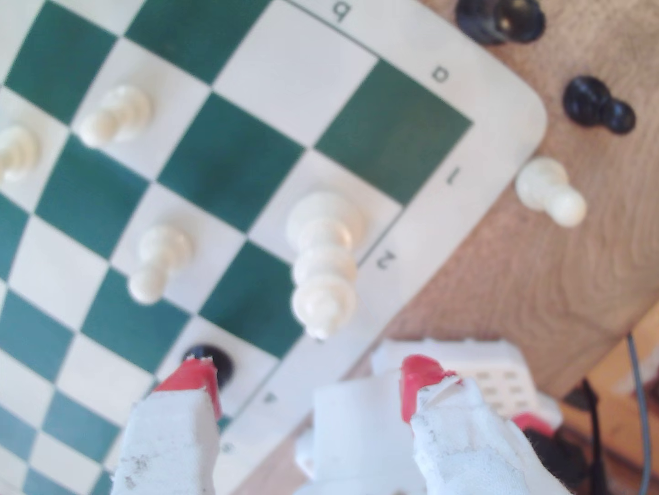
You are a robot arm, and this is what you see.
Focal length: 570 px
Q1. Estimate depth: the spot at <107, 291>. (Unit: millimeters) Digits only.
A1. 190

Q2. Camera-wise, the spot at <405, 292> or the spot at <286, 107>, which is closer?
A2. spot at <286, 107>

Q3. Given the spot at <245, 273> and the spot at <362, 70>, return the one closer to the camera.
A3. spot at <362, 70>

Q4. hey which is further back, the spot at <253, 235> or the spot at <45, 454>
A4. spot at <45, 454>

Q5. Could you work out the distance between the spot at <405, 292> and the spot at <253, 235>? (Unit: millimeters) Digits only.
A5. 54

